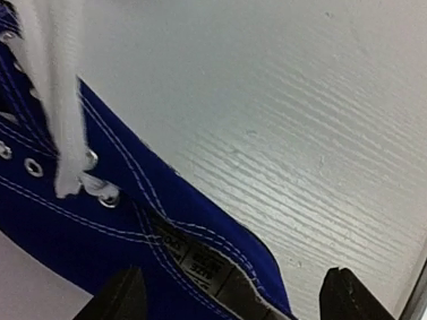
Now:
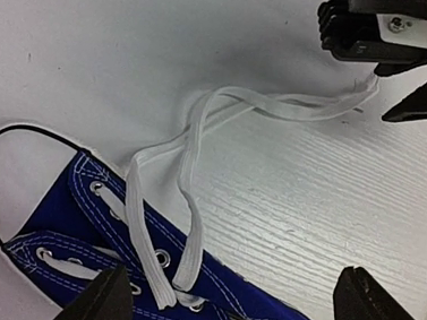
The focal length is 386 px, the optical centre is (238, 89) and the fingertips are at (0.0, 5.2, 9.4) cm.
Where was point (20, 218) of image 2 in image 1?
out of view
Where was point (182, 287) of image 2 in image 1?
[85, 163]
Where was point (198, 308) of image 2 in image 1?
[113, 202]
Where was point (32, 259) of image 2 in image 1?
out of view
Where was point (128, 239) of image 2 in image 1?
[29, 98]
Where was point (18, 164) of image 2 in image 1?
out of view
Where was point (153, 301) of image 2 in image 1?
[52, 185]
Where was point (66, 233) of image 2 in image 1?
out of view
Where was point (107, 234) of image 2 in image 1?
[8, 96]
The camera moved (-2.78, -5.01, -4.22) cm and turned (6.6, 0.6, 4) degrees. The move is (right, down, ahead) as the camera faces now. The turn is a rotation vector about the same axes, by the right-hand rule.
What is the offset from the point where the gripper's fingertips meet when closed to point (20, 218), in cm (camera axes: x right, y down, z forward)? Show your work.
In image 1: out of view, so can't triangulate
Estimated depth ≈ 17.7 cm
Right of the camera ≈ -11.7 cm
Down from the camera ≈ 6.9 cm
Offset = (right, down, depth) - fingertips = (-11.7, 6.9, 17.7) - (0.0, 5.2, 9.4) = (-11.7, 1.7, 8.3) cm
If I closed now, would that point be between the fingertips? no
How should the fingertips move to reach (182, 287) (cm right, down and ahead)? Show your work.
In image 1: (85, 163)
Lens distortion: significant, but it mostly cancels in the depth
With the camera's turn undone = (85, 163) rotated by (-6.6, -0.6, -4) degrees = (83, 222)
Shift in x = 83 - 182 = -99 px
Pixels from centre = 83 - 238 = -155 px
Depth = (focal length * move right - pixels from centre * move ahead) / shift = (386 * (-2.78) - (-155) * (-4.22)) / (-99) = (-1073.08 - 654.1) / (-99) = -1727.18 / (-99) = 17.4 cm
Right of the camera ≈ -2.8 cm
Down from the camera ≈ 9.9 cm
Offset = (right, down, depth) - fingertips = (-2.8, 9.9, 17.4) - (0.0, 5.2, 9.4) = (-2.8, 4.7, 8.0) cm
If I closed now, would that point be between the fingertips? no
